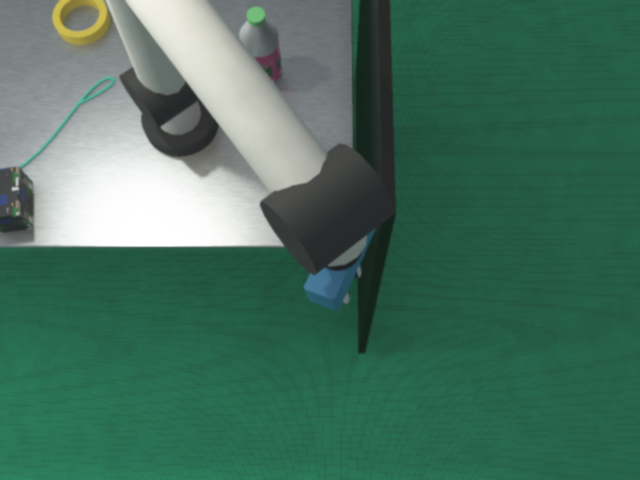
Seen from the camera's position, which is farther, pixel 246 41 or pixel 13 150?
pixel 13 150

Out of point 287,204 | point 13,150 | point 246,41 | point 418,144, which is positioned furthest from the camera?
point 418,144

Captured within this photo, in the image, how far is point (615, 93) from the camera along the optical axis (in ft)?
8.011

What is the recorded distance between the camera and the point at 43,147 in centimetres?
138.2

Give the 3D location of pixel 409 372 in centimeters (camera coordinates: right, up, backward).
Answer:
(25.3, -37.4, -215.8)

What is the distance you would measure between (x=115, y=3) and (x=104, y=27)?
19.92 inches

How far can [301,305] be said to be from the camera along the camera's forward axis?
7.305 feet

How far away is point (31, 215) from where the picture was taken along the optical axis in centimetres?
133.2

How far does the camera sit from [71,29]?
4.823 ft

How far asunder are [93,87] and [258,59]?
331 millimetres

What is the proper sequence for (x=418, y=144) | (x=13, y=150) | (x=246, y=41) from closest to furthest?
(x=246, y=41) < (x=13, y=150) < (x=418, y=144)

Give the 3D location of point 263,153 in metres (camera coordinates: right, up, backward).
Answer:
(-0.062, 0.095, -0.841)

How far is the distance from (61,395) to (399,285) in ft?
3.319

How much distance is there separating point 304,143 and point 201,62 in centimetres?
14.6

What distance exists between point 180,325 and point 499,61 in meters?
1.318

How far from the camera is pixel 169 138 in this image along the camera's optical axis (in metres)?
1.351

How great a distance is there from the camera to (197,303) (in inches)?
87.91

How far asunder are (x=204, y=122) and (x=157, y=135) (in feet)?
0.282

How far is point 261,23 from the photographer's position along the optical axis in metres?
1.261

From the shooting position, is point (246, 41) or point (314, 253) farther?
point (246, 41)

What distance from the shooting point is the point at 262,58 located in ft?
4.338

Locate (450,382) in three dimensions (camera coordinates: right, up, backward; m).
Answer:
(0.367, -0.400, -2.147)
